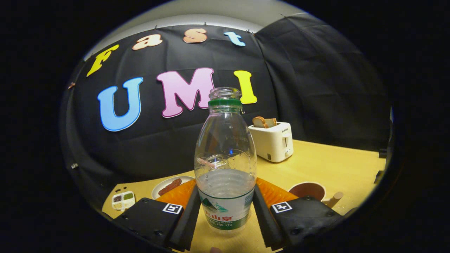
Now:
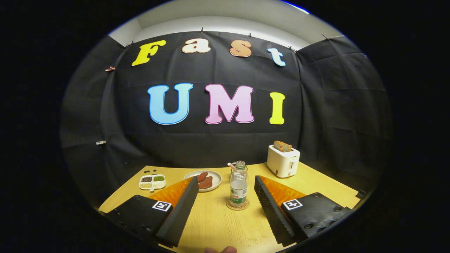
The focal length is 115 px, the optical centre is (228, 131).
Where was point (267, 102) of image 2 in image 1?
[232, 81]
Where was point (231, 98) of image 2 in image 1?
[189, 83]
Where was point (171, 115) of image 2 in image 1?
[122, 117]
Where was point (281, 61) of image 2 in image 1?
[240, 42]
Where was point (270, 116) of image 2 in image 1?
[239, 95]
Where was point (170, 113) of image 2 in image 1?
[121, 116]
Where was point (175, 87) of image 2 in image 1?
[124, 85]
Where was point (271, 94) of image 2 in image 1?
[235, 72]
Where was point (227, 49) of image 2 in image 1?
[180, 38]
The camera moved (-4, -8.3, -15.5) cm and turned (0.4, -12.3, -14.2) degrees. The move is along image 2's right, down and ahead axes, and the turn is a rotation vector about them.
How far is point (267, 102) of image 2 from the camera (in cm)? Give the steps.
Same point in image 1: (232, 81)
Lens distortion: too large to triangulate
Depth: about 82.9 cm
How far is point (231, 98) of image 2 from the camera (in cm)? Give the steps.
Same point in image 1: (189, 83)
Lens distortion: too large to triangulate
Depth: about 75.5 cm
